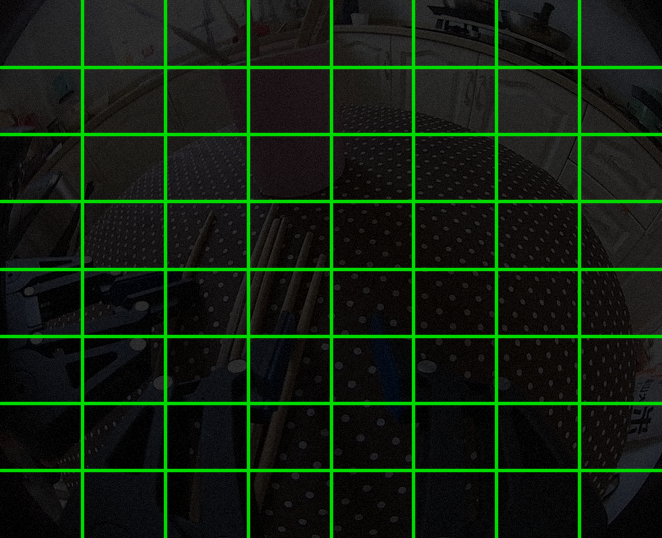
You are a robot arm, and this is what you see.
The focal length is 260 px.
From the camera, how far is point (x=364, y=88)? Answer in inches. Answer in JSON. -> {"answer_in": 43.3}
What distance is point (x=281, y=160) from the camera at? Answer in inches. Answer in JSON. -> {"answer_in": 6.4}
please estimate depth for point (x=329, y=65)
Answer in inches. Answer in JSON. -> {"answer_in": 4.9}
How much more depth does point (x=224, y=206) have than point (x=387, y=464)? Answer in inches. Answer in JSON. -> {"answer_in": 4.5}
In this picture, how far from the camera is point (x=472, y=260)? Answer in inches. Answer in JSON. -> {"answer_in": 5.6}
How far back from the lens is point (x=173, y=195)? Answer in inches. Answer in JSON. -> {"answer_in": 8.7}
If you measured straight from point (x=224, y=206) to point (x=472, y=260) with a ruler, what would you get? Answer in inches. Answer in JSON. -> {"answer_in": 7.6}
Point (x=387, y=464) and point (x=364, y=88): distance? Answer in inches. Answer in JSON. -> {"answer_in": 54.9}
